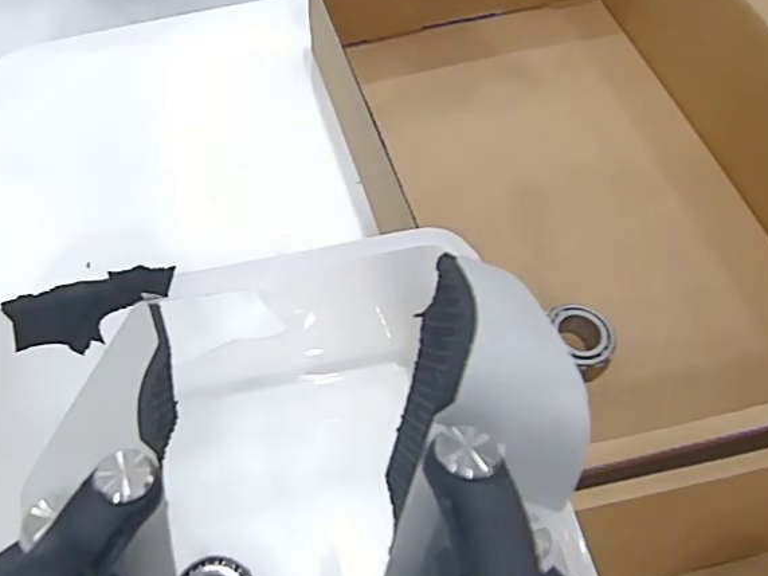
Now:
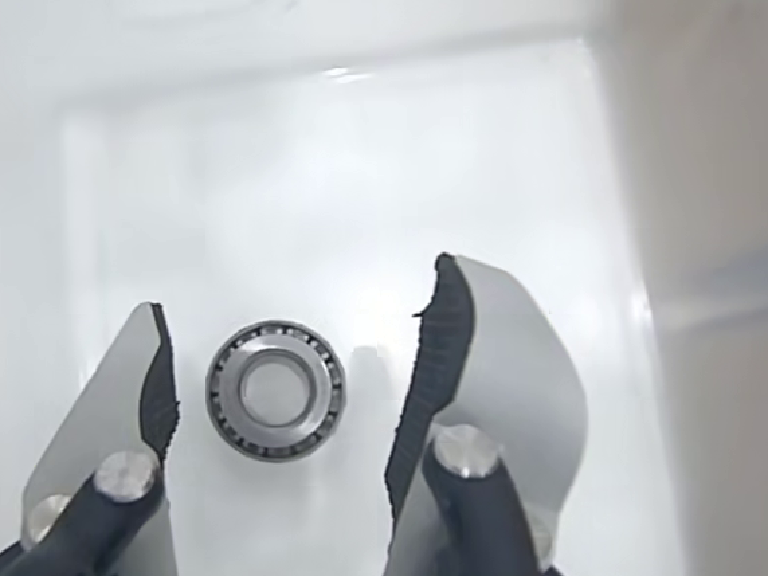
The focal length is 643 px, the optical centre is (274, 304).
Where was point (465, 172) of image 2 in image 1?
[334, 448]
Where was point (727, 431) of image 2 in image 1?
out of view
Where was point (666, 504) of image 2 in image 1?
out of view
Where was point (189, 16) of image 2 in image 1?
hidden
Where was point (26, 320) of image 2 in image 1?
hidden
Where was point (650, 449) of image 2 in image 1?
out of view
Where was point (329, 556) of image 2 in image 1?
out of view
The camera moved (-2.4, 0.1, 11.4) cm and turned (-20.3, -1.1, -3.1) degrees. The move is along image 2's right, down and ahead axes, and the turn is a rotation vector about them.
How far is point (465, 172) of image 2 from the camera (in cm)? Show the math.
Match in image 1: (334, 448)
Lens distortion: small
With the camera's turn undone = (334, 448) rotated by (20.3, 1.1, 3.1) degrees = (344, 221)
Shift in x = 344 - 465 = -121 px
Pixels from centre = 344 - 274 = 70 px
Depth = (focal length · move right - pixels from centre · move ahead) / shift = (643 · (-2.4) - 70 · 11.4) / (-121) = (-1543.2 - 798) / (-121) = -2341.2 / (-121) = 19.3 cm
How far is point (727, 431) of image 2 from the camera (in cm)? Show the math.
Match in image 1: out of view, so can't triangulate
Depth ≈ 16.0 cm
